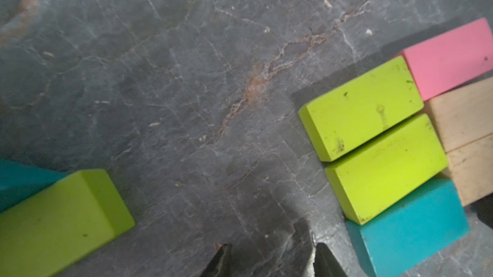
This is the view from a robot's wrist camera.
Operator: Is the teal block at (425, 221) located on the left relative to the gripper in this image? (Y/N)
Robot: N
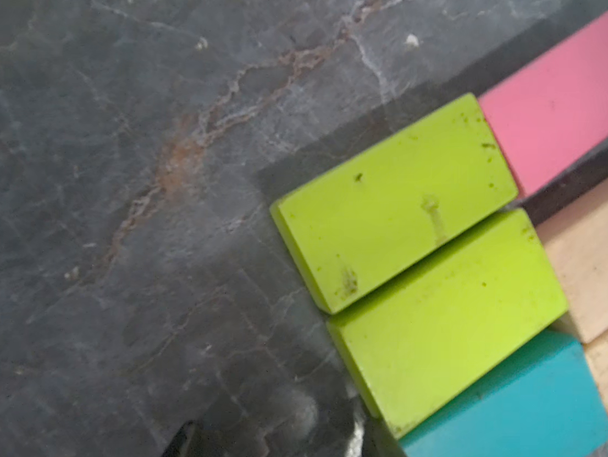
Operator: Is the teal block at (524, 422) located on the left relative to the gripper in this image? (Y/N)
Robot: N
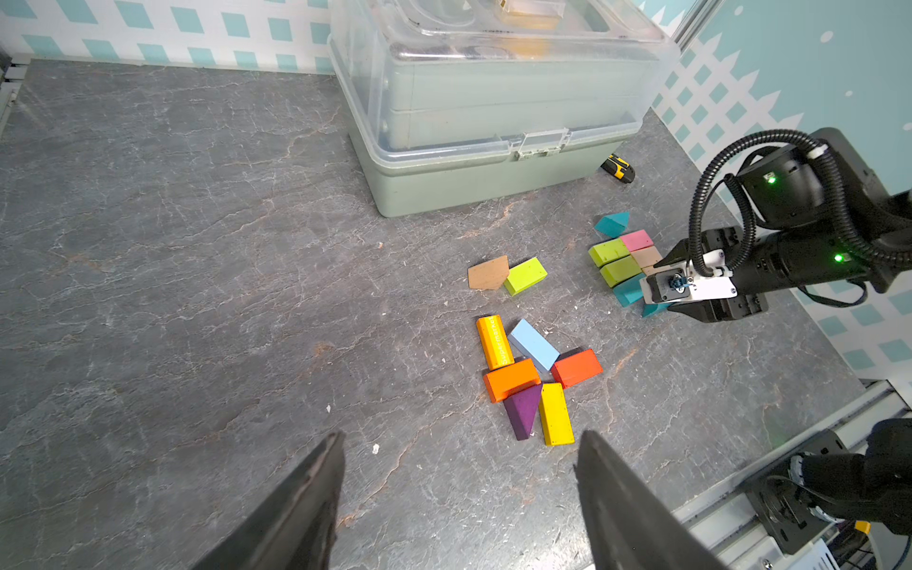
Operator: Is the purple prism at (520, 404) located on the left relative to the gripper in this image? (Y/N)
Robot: N
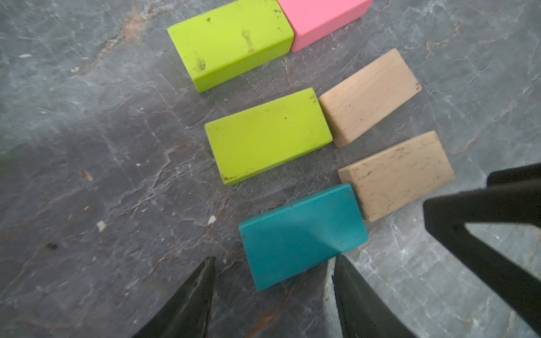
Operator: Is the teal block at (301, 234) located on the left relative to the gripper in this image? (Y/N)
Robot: N
